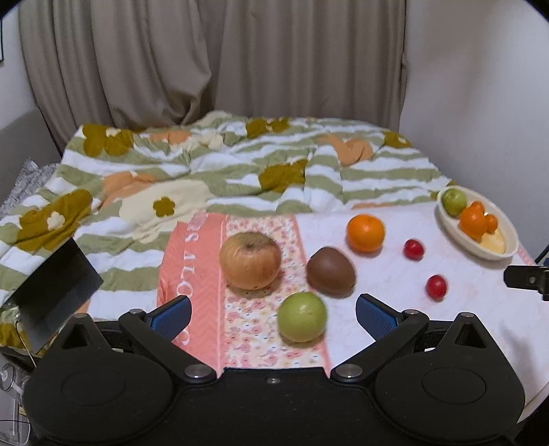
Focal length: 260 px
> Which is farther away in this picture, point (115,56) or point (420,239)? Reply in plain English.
The farther one is point (115,56).
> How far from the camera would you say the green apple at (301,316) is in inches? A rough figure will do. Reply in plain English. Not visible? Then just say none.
9 inches from the camera.
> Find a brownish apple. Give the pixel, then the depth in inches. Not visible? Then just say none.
(249,260), 11 inches
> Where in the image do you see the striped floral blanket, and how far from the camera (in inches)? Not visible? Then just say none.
(213,172), 33 inches
